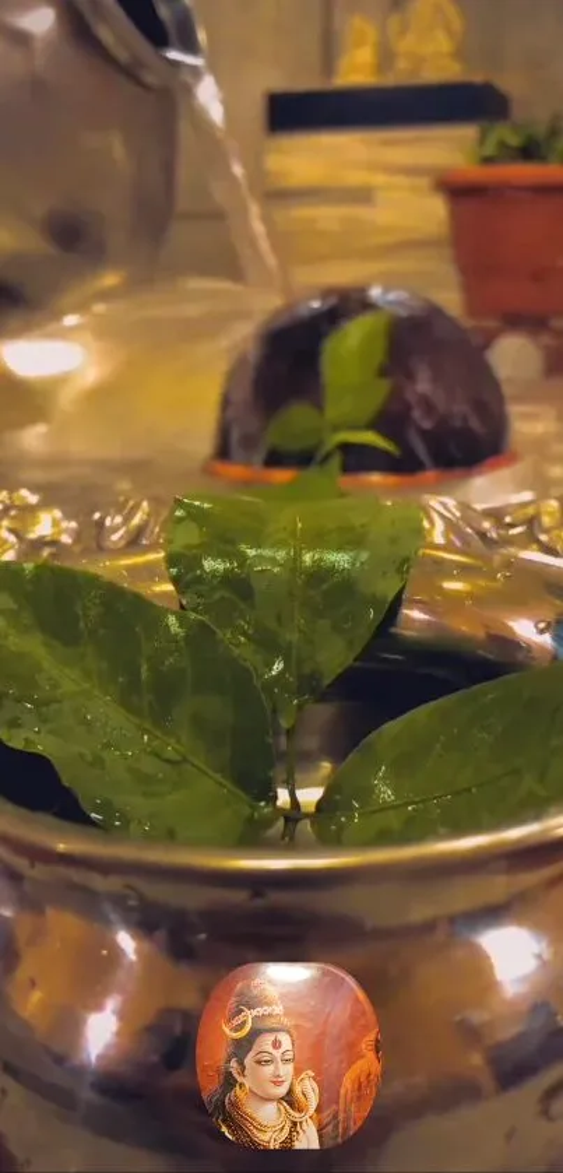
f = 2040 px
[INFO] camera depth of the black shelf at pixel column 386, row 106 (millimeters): 1135
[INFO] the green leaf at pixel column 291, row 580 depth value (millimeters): 392
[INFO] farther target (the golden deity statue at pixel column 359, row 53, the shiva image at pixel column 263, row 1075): golden deity statue
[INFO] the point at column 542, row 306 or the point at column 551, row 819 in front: point at column 551, row 819
